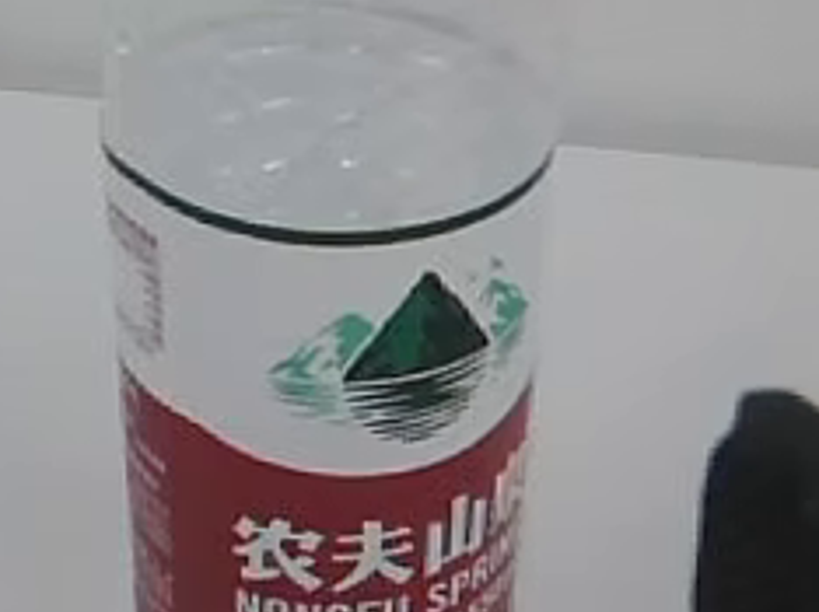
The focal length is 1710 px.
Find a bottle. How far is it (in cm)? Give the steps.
Location: (327, 75)
Opposite edges: (106, 103), (554, 103)
Span in the image = 554 - 106 = 448 px
Real span ≈ 6.0 cm
Depth = focal length × real span / span in the image = 1710 × 6.0 / 448 = 22.9 cm
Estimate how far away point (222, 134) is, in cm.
21.7
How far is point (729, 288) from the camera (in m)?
0.42
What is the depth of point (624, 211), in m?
0.46
